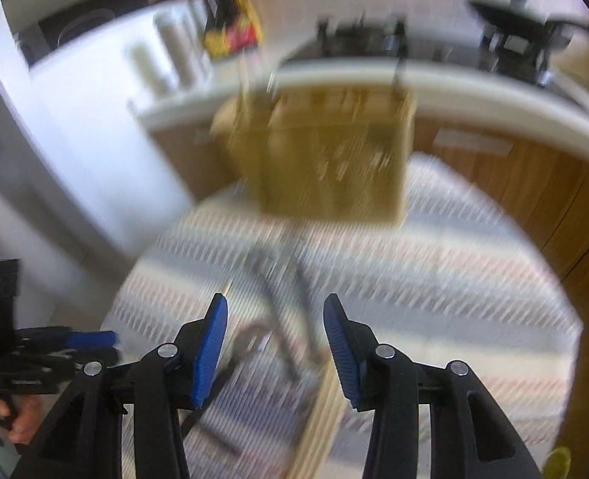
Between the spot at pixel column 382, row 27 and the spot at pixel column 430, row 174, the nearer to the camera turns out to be the spot at pixel column 430, row 174.
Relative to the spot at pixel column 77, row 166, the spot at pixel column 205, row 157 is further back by 18.5 cm.
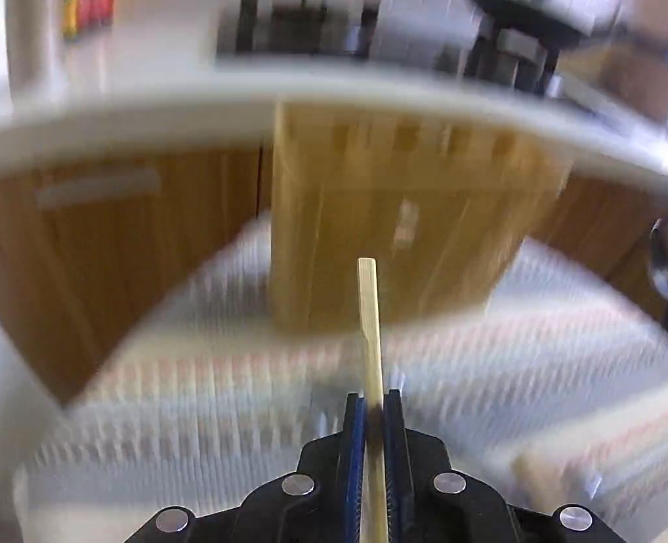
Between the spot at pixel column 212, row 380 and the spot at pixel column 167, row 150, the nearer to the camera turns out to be the spot at pixel column 212, row 380.
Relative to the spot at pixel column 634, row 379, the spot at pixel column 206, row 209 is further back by 10.4 cm.
